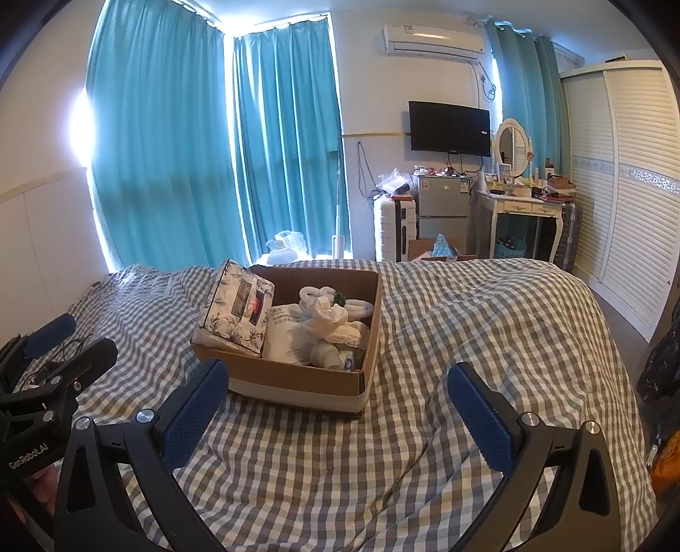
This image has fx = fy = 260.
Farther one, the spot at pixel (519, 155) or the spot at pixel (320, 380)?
The spot at pixel (519, 155) is more distant.
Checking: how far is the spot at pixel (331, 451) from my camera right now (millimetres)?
Somewhere near 261 mm.
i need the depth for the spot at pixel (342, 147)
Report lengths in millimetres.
Approximately 2001 mm.
